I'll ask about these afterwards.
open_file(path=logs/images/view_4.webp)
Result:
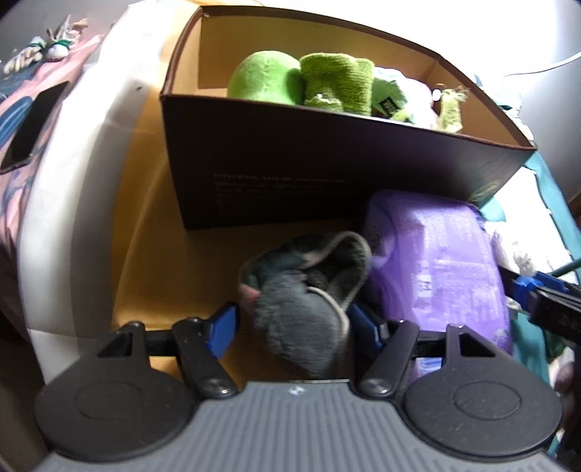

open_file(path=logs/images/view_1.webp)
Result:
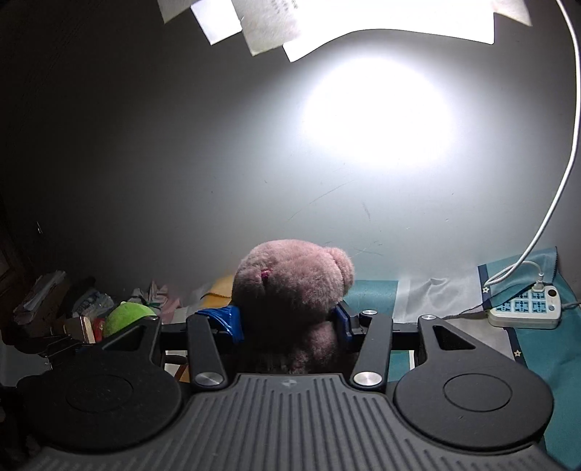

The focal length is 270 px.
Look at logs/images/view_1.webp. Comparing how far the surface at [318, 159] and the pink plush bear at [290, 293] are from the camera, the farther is the surface at [318, 159].
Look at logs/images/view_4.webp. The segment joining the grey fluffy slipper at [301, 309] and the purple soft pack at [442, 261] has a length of 8.6 centimetres.
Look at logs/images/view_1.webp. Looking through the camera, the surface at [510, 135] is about 36.3 centimetres away.
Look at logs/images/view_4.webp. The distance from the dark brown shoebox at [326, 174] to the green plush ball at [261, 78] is 11.8 centimetres.
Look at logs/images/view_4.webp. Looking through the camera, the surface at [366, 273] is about 14.5 centimetres away.
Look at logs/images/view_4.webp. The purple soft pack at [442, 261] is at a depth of 14.1 centimetres.
